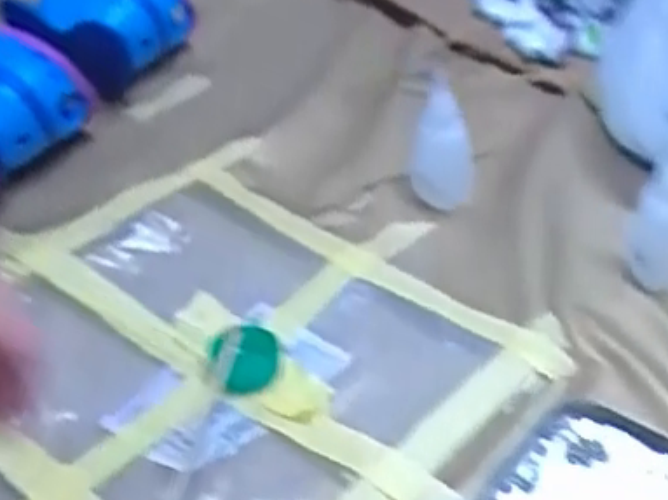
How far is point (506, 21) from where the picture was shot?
72.0 centimetres

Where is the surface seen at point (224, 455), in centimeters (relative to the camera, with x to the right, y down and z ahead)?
(-4.5, 8.5, 41.7)

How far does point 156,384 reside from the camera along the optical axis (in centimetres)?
45.5

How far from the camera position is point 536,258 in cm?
54.7

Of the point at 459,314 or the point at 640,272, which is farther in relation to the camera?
the point at 640,272

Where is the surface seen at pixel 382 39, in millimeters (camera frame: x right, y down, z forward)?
(35, -149, 717)

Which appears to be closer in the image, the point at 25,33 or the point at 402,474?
the point at 402,474

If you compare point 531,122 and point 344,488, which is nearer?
point 344,488

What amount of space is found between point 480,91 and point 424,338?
264 millimetres

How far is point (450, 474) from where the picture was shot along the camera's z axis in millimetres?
399

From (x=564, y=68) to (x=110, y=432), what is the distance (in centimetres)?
37.8

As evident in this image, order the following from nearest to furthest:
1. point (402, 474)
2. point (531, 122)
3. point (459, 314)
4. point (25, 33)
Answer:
point (402, 474) < point (459, 314) < point (25, 33) < point (531, 122)

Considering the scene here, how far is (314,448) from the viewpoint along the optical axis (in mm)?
416

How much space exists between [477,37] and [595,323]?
0.28 meters

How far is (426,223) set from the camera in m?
0.54

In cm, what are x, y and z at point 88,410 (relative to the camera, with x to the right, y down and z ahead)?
(-10.6, 7.0, 44.8)

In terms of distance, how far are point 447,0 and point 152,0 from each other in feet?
0.65

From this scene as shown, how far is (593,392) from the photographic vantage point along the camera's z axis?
0.42m

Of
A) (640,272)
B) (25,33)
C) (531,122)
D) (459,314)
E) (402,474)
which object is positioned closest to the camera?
(402,474)

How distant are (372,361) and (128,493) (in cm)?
12.2

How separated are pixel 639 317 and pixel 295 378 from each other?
6.67 inches

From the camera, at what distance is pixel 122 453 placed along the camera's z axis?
42.3cm

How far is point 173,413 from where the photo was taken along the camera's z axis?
439mm
